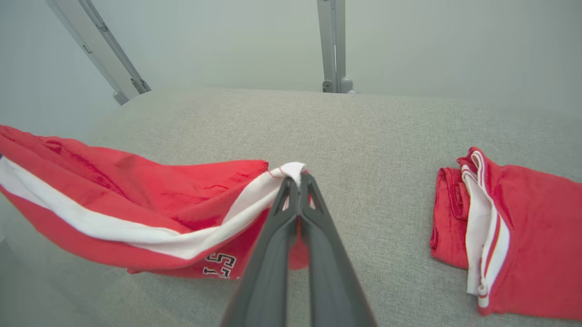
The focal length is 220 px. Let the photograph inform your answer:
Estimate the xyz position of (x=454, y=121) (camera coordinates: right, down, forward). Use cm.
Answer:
(26.0, -6.2, 35.6)

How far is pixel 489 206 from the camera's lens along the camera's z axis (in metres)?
0.22

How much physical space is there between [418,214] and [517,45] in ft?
1.89

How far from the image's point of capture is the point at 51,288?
30.2 cm

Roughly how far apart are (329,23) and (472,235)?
62.5 centimetres

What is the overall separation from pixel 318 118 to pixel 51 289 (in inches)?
19.24

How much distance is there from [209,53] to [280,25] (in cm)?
34.1

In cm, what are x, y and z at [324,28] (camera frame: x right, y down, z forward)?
(9.6, -38.4, 64.6)

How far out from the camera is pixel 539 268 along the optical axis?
18.5cm

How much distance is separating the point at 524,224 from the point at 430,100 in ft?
0.91

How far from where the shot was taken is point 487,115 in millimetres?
360

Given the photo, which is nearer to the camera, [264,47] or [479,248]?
[479,248]

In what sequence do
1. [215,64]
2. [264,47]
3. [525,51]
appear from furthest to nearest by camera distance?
[215,64], [264,47], [525,51]

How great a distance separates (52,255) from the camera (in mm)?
332

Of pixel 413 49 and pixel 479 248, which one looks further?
pixel 413 49

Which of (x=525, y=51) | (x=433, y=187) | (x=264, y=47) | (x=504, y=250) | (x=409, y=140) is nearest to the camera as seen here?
(x=504, y=250)

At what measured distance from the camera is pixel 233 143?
39.7cm

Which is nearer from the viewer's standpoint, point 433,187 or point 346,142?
point 433,187

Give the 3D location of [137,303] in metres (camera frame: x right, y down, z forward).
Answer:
(-0.187, 0.173, 0.264)

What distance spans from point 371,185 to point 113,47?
52.44 inches

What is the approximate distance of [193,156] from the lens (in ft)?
1.30

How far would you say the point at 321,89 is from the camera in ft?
2.62

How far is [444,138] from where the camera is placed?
32.9 cm
